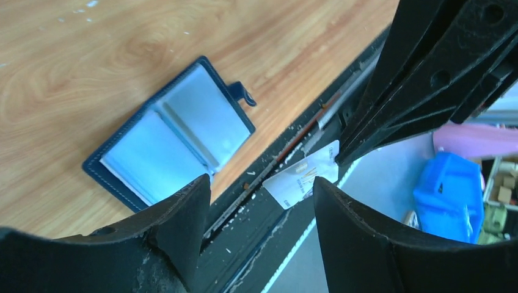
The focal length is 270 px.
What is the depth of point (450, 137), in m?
0.725
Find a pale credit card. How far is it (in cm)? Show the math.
Position in the image: (288, 185)
Edges: (273, 196), (334, 161)
Size in pixels = sqrt((334 - 273)^2 + (196 - 161)^2) = 70 px
Physical size: about 4.7 cm
Depth = focal length * physical size / size in pixels = 270 * 4.7 / 70 = 18.1 cm
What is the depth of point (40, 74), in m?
0.190
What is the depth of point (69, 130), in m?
0.204
